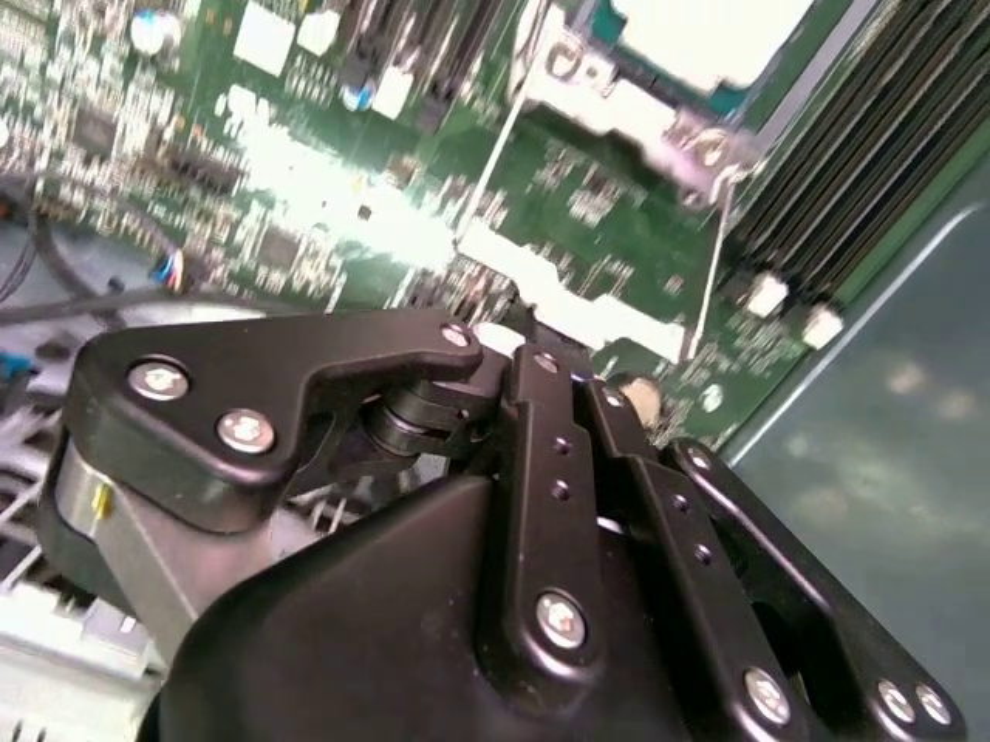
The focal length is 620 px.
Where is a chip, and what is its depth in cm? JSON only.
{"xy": [95, 132], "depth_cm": 17.2}
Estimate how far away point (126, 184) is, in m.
0.179
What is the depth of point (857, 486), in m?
0.206
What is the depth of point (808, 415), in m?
0.192
